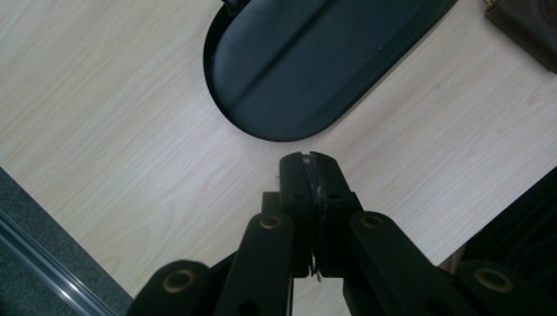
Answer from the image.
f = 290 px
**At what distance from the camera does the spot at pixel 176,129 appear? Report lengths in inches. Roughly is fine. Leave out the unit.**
12

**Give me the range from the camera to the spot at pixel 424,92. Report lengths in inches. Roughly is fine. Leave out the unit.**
12

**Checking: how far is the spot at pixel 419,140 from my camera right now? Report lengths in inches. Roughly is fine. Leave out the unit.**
12

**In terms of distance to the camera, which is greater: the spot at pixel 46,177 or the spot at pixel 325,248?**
spot at pixel 46,177

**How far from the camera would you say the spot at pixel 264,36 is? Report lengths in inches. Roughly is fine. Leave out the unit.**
11

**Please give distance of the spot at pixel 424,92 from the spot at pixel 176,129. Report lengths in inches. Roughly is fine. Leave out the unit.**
10

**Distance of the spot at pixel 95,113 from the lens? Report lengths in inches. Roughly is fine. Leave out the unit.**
12

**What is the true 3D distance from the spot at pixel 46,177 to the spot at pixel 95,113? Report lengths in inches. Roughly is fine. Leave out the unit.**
4

